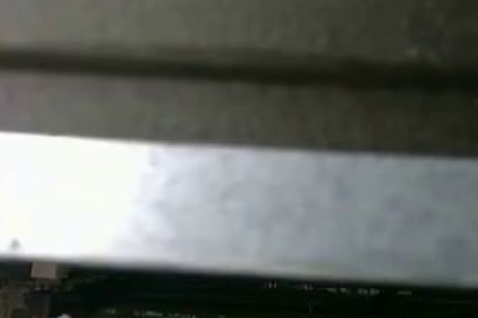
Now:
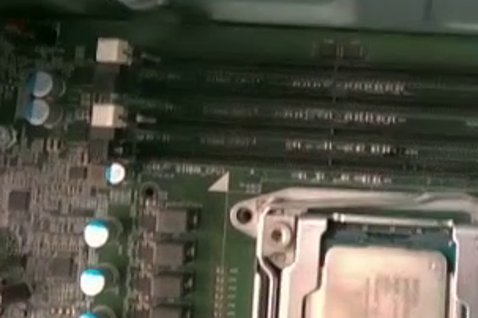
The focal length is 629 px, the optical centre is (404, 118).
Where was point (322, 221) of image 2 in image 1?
out of view
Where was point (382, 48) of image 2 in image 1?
hidden
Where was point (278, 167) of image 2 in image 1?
[251, 311]
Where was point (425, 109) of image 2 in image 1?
hidden
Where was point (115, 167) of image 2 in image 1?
out of view
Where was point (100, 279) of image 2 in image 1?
out of view
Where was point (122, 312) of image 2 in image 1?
out of view
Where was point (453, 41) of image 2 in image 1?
hidden
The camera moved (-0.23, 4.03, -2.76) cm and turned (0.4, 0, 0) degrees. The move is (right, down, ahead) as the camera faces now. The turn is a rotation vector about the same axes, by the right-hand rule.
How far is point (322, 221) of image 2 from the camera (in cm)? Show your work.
Match in image 1: out of view, so can't triangulate
Depth ≈ 19.7 cm
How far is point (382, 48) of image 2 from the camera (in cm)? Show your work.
Match in image 1: hidden, so can't triangulate
Depth ≈ 20.8 cm
